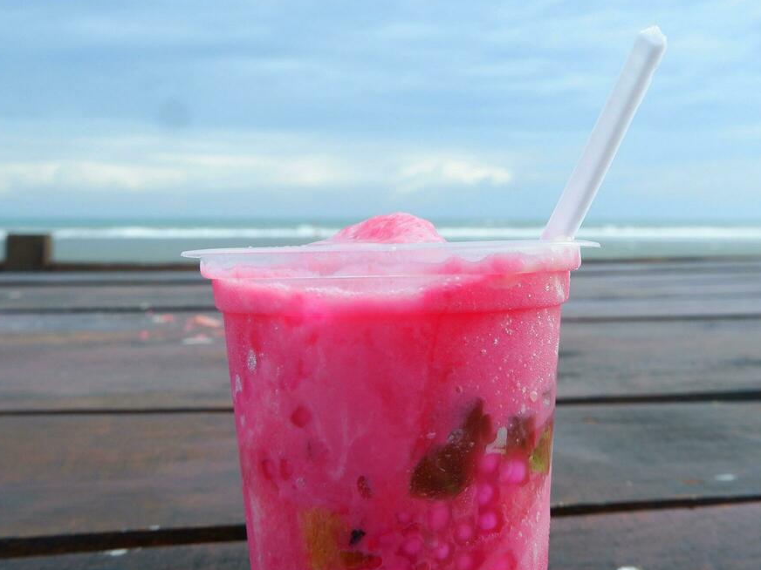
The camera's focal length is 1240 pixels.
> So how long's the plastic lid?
Approximately 10 centimeters.
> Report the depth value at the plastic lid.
Approximately 29 centimeters.
